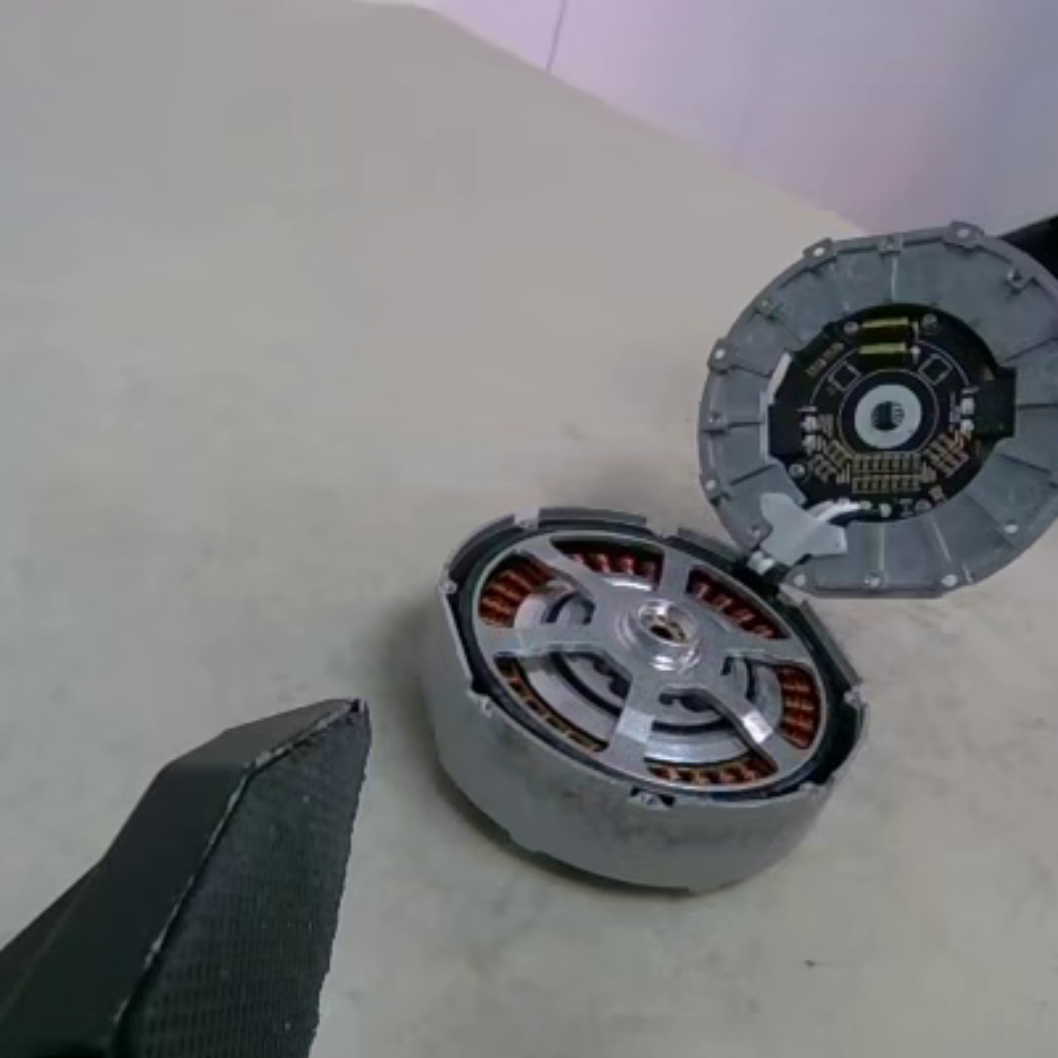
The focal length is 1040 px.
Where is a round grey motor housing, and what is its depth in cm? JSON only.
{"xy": [647, 713], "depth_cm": 20.9}
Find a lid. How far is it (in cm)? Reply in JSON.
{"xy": [901, 397], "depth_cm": 24.1}
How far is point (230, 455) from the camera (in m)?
0.280
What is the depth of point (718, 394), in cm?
25.6
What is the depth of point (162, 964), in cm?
6.1
